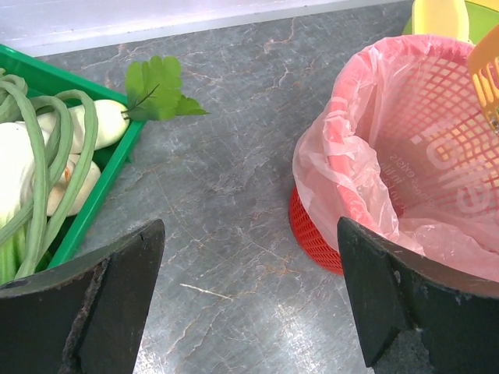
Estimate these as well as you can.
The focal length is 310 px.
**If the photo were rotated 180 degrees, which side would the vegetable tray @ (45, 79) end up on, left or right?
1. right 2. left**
1

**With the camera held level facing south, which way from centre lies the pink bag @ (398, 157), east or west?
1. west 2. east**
1

